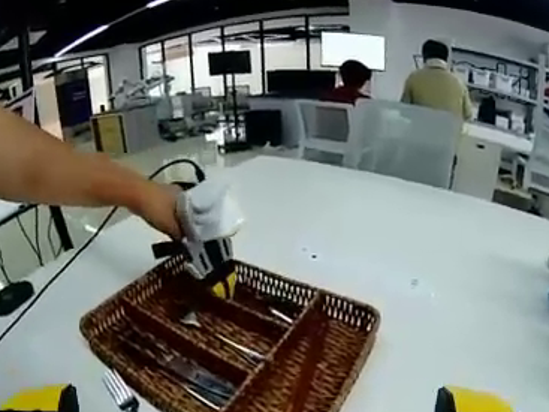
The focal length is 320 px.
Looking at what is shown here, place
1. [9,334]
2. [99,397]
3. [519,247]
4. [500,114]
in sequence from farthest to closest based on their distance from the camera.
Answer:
[500,114] > [519,247] > [9,334] > [99,397]

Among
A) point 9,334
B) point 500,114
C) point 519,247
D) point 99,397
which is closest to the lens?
point 99,397

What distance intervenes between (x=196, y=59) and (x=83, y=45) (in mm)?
2464

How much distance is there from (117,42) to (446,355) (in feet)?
23.15

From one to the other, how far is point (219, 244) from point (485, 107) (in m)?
4.93

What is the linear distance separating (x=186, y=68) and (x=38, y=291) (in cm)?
607.4

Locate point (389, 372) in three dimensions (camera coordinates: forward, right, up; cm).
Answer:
(36.4, 16.1, -21.8)

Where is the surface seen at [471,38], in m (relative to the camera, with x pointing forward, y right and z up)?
(3.866, 3.207, 2.844)

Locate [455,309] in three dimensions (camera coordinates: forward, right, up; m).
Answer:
(0.465, 0.320, -0.167)

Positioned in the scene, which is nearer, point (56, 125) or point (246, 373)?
point (246, 373)

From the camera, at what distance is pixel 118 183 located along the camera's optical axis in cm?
37.2

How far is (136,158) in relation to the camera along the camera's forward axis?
14.689 feet

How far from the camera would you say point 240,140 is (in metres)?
5.03

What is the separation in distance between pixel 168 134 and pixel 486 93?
5.27 meters

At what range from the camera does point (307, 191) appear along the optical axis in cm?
93.3

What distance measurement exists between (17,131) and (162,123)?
5434 mm

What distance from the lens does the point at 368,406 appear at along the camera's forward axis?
311mm

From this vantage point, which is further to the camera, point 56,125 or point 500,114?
point 56,125

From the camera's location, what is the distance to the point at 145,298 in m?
0.47

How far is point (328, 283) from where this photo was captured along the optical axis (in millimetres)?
531

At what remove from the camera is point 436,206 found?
845 millimetres

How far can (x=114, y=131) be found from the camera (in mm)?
4650
